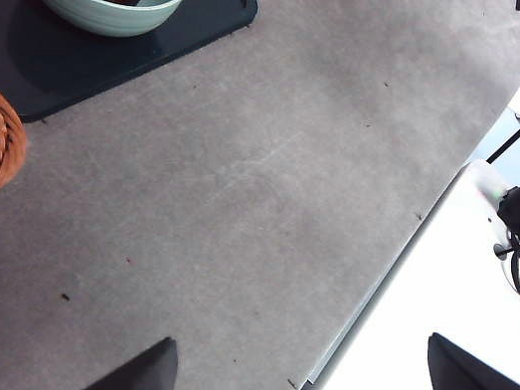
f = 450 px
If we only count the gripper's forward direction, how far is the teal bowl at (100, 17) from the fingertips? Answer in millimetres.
approximately 228 millimeters
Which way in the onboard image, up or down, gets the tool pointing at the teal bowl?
up
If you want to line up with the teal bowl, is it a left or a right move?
left
